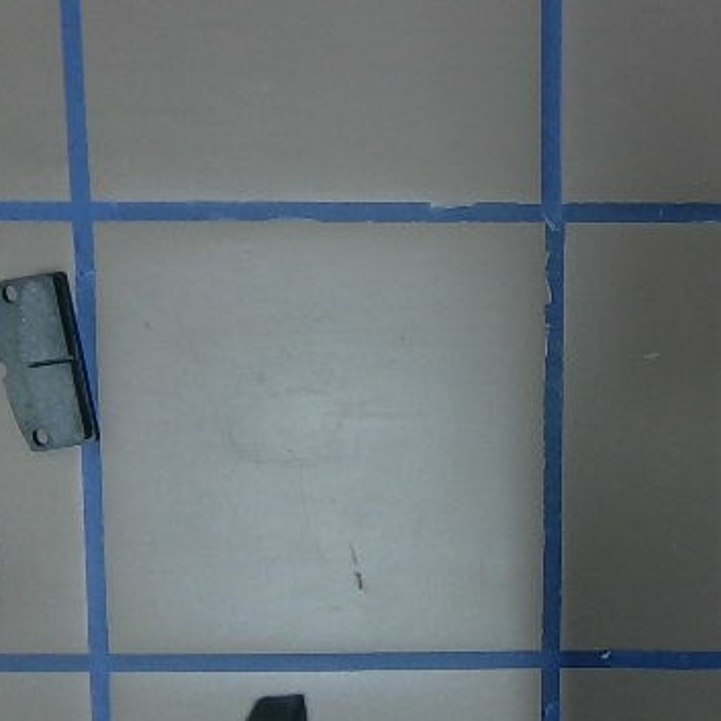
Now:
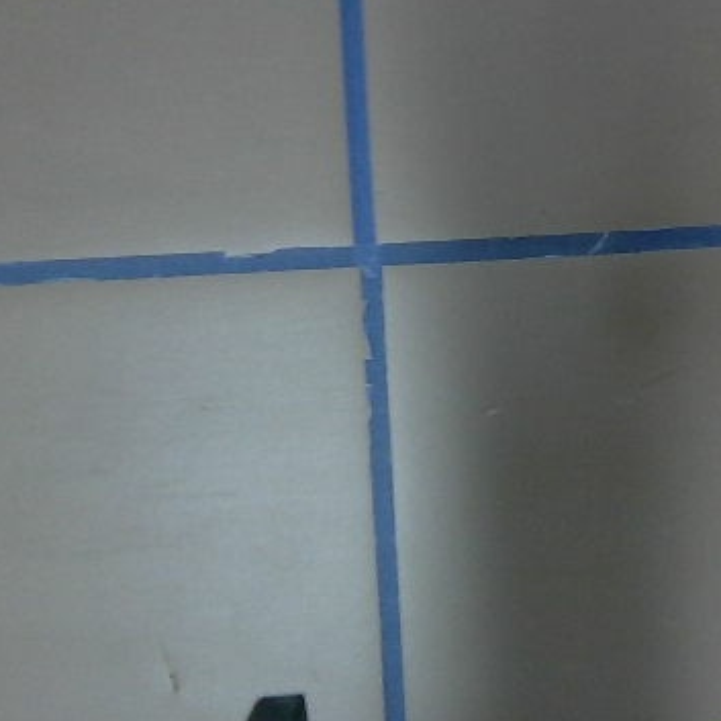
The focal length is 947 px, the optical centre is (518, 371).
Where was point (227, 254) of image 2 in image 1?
[432, 204]
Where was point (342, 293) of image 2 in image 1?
[529, 244]
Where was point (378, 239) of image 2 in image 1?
[563, 199]
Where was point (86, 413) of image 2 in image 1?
[302, 338]
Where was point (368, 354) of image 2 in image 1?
[548, 299]
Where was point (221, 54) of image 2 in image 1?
[443, 35]
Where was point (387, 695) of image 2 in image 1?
[543, 603]
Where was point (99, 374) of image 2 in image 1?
[315, 305]
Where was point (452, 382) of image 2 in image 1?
[619, 327]
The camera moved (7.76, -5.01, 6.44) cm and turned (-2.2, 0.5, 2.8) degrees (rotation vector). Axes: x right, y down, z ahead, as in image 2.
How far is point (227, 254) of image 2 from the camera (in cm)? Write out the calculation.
Same point in image 1: (432, 204)
Lens distortion: small
Without the rotation = (432, 204) rotated by (2.2, -0.5, -2.8) degrees = (414, 171)
Shift in x = 414 − 227 = 187 px
Pixels from centre = 414 − 518 = -104 px
Depth = (focal length × move right − pixels from centre × move ahead) ÷ shift = (947 × 7.76 − (-104) × 6.44) ÷ 187 = (7348.72 − (-669.76)) ÷ 187 = 8018.48 ÷ 187 = 42.9 cm
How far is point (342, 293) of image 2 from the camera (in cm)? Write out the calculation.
Same point in image 1: (529, 244)
Lens distortion: small
Without the rotation = (529, 244) rotated by (2.2, -0.5, -2.8) degrees = (514, 207)
Shift in x = 514 − 342 = 172 px
Pixels from centre = 514 − 518 = -4 px
Depth = (focal length × move right − pixels from centre × move ahead) ÷ shift = (947 × 7.76 − (-4) × 6.44) ÷ 172 = (7348.72 − (-25.76)) ÷ 172 = 7374.48 ÷ 172 = 42.9 cm
